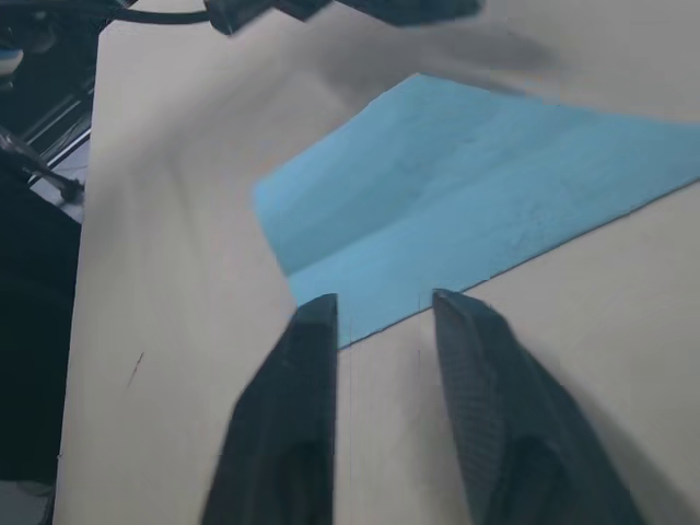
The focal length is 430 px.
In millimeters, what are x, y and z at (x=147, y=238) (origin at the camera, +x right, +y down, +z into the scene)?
(-113, -12, 237)

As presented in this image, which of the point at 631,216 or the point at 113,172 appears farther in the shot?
the point at 113,172

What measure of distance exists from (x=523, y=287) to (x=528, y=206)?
2.8 centimetres

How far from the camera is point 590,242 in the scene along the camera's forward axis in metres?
0.12

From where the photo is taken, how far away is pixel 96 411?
188 mm

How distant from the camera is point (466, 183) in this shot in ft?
0.50

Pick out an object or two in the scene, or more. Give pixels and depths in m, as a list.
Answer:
- paper (470, 186): 0.150 m

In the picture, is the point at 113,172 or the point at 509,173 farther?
the point at 113,172

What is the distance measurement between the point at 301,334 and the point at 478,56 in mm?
163

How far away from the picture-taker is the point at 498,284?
12.9 centimetres

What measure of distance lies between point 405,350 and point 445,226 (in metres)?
0.04

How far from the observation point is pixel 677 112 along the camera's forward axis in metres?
0.13

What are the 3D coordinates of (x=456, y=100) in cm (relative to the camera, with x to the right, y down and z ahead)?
(4.3, -6.4, 17.1)

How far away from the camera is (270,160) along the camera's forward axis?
0.22 meters

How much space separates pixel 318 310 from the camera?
0.09 m

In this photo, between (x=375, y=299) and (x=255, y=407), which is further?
(x=375, y=299)

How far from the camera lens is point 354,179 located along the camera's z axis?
169 millimetres

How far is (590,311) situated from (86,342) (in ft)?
0.73
